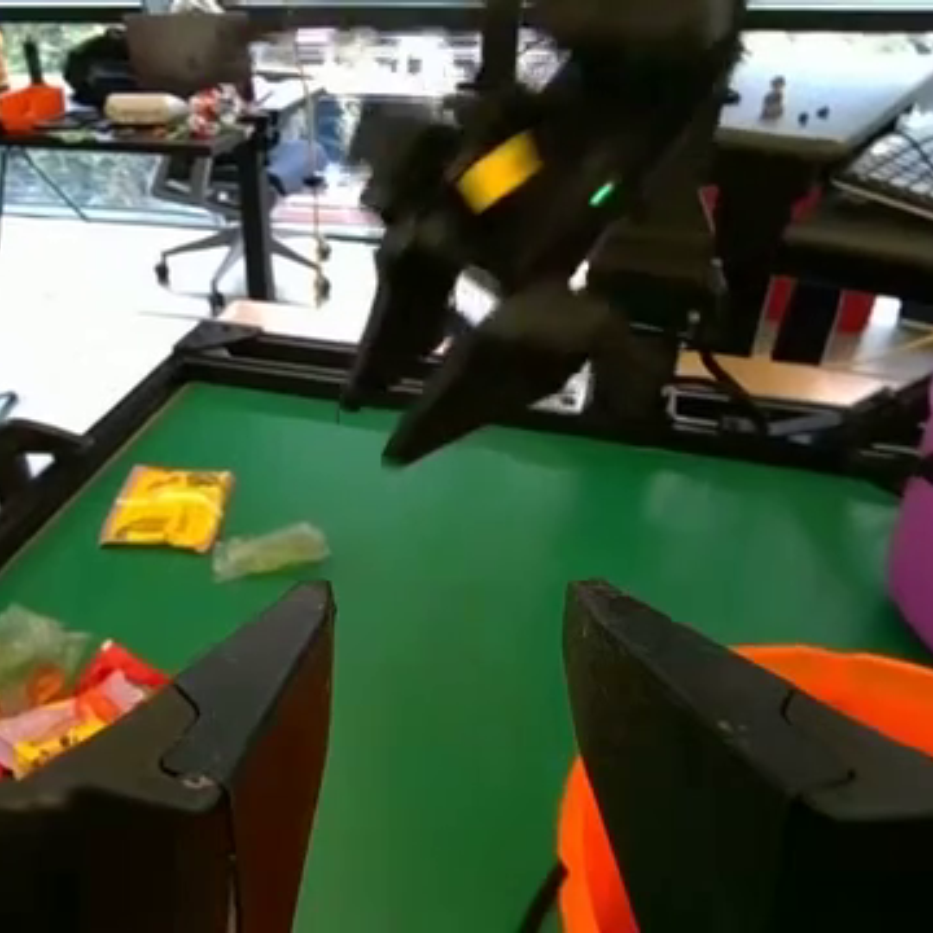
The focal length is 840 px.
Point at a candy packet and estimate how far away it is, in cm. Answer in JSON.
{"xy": [3, 677], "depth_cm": 42.6}
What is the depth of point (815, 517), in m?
0.54
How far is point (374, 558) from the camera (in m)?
0.52
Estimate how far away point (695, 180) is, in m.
0.54
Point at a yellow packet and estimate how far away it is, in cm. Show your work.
Position in the image: (169, 504)
Edge pixels: (115, 503), (223, 512)
Apparent size = √((223 - 115)² + (512 - 503)²) = 108 px
Actual size ≈ 7.4 cm
Distance = focal length · actual size / apparent size = 840 · 7.4 / 108 = 57.6 cm
